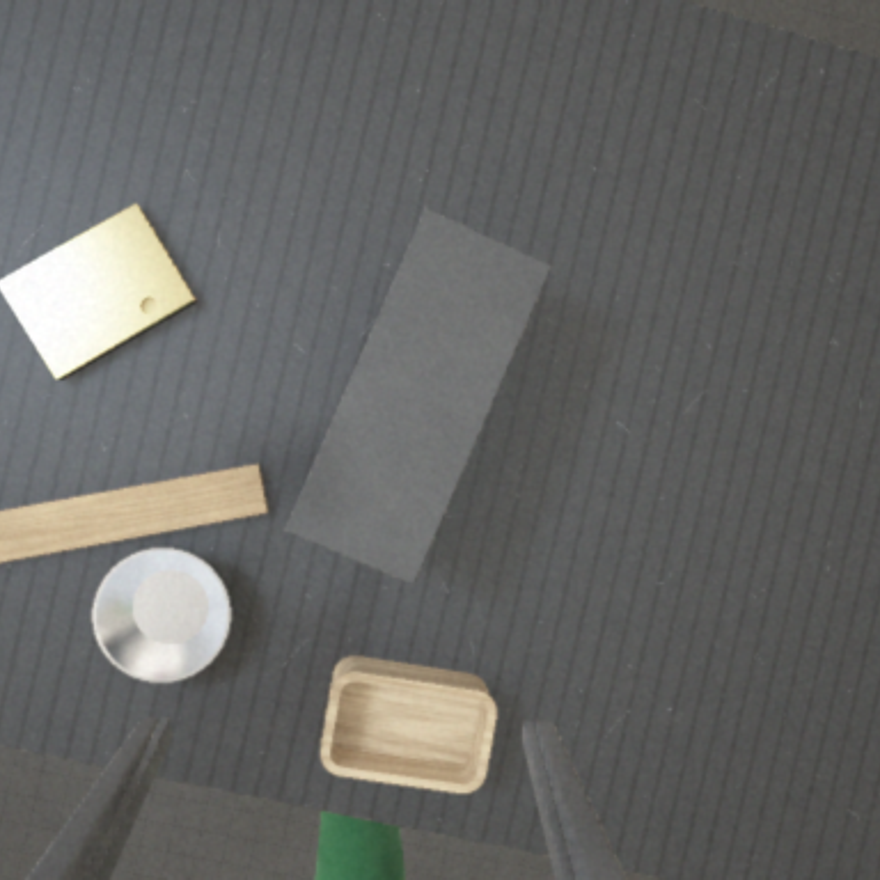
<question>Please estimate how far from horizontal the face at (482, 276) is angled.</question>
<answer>roughly 0 deg</answer>
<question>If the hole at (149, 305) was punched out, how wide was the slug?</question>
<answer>roughly 0.011 m</answer>
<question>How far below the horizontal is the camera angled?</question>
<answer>roughly 82 deg</answer>
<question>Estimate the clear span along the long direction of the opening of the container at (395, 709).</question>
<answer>roughly 0.095 m</answer>
